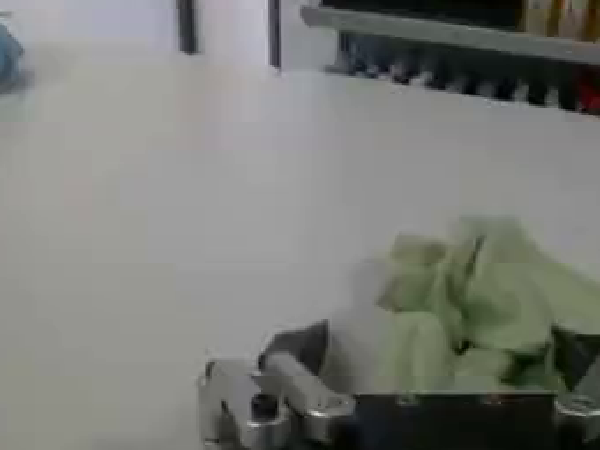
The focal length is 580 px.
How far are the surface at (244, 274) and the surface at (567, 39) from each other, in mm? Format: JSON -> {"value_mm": 1032}
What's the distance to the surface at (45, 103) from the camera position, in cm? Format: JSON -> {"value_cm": 45.9}
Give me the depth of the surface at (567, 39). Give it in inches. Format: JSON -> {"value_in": 41.6}
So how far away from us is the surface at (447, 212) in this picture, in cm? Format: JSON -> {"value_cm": 31.7}
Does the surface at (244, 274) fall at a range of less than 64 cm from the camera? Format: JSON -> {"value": true}
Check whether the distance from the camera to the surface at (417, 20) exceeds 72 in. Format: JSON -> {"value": false}
